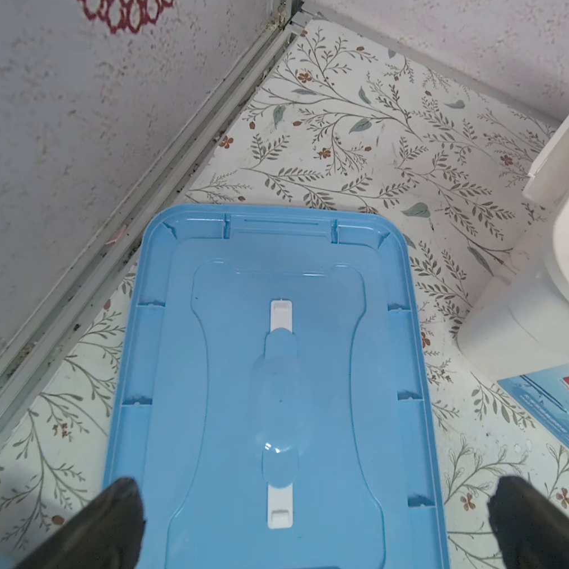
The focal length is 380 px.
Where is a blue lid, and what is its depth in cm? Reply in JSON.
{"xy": [271, 439], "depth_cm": 29.4}
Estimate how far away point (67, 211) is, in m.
0.346
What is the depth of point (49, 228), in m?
0.336
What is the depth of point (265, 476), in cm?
28.3
